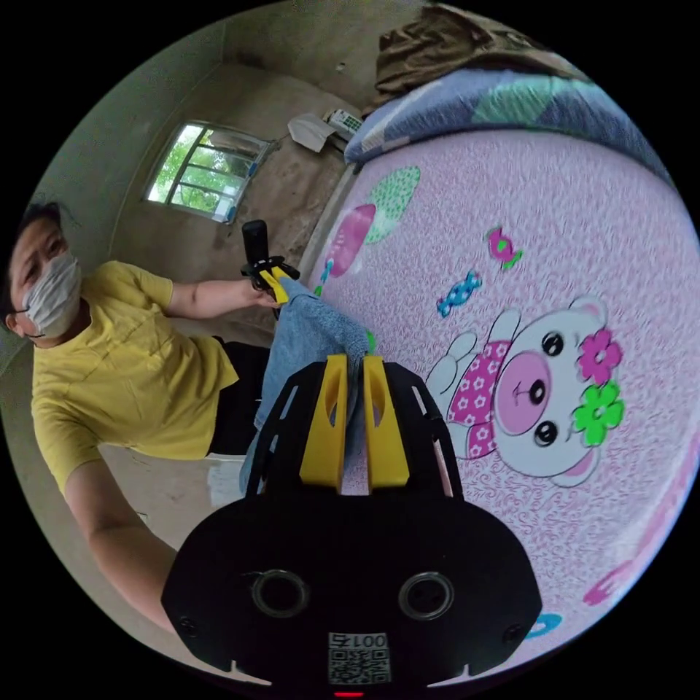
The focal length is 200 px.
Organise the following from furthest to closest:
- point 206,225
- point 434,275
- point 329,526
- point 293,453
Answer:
point 206,225 → point 434,275 → point 293,453 → point 329,526

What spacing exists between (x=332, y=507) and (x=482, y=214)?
0.751ft

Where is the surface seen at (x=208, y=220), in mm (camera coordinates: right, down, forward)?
(-1511, -1445, 1547)

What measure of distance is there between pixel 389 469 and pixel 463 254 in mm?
179

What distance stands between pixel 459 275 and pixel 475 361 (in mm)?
75

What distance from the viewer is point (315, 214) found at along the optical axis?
76.00 inches

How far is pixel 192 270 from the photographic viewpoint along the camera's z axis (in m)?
1.750

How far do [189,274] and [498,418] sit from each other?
106.15 inches

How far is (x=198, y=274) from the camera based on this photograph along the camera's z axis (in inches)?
70.79

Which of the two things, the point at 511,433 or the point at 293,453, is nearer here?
the point at 293,453

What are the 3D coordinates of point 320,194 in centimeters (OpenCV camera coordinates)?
(-34.3, -179.0, 180.9)

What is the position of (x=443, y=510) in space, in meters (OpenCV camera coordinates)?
(0.026, 0.042, 0.044)

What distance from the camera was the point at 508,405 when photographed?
4.19 inches

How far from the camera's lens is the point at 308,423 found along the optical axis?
0.077 meters

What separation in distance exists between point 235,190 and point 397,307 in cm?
248.6

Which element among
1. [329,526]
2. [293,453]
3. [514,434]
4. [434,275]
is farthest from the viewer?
[434,275]

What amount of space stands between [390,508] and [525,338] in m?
0.129

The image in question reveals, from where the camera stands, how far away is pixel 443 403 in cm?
14.7

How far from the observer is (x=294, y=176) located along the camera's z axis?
160.2 centimetres

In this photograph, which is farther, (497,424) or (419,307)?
(419,307)

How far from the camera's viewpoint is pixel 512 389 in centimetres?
10.7

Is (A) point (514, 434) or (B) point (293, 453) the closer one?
(B) point (293, 453)

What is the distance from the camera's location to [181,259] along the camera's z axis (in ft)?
5.351
